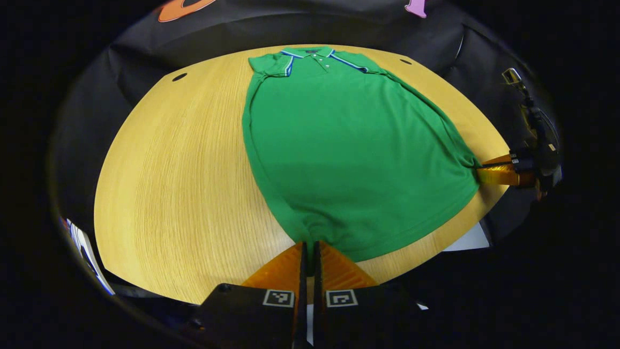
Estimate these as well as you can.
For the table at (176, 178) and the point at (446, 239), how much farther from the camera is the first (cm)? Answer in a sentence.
The camera's distance to the table at (176, 178) is greater than its distance to the point at (446, 239) by 2.4 cm.
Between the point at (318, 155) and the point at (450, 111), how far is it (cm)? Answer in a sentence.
The actual distance between the point at (450, 111) and the point at (318, 155) is close to 37.4 cm.
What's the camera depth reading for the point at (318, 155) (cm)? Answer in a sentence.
The distance between the lens and the point at (318, 155) is 17.9 cm.
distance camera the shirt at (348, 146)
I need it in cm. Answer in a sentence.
In camera coordinates, the shirt at (348, 146) has a depth of 18.7 cm.
